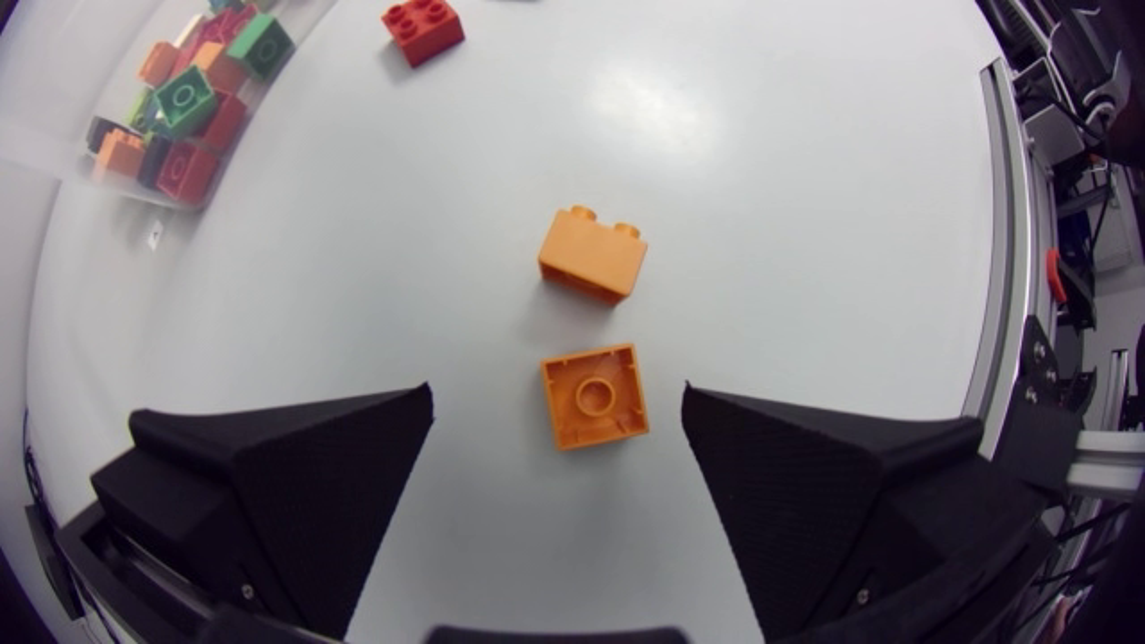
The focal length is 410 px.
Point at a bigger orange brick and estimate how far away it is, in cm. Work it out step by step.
Position in the image: (593, 253)
Opposite edges: (548, 232), (639, 268)
Size in the image = √((639 − 548)² + (268 − 232)²) = 98 px
True size ≈ 3.1 cm
Distance from the camera = focal length × true size ÷ size in the image = 410 × 3.1 ÷ 98 = 13.0 cm
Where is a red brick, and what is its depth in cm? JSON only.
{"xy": [423, 27], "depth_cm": 15.5}
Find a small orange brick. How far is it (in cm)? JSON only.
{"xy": [594, 396], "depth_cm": 13.7}
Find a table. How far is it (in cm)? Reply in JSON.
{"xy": [805, 179], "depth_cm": 16.3}
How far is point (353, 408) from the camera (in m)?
0.070
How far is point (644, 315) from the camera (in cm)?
15.6
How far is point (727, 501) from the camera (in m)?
0.079
